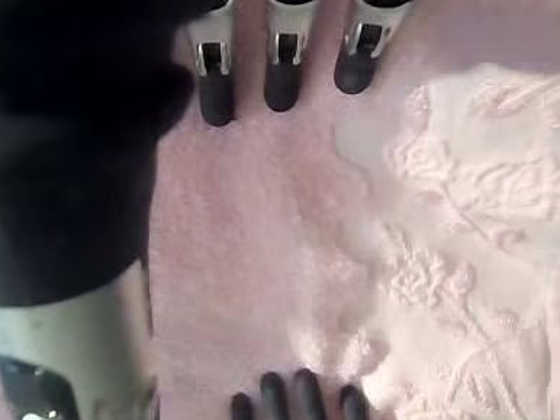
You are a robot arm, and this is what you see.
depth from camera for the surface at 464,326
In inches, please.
That's 8.7 inches.
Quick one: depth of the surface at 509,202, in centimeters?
19.5 centimeters from the camera.
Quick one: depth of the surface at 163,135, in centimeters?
Close to 6.1 centimeters.
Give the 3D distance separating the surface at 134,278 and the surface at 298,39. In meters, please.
Best guess: 0.098 meters.
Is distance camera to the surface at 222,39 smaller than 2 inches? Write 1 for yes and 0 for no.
0
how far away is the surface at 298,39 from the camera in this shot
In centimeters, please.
The camera is 13.4 centimeters from the surface at 298,39.
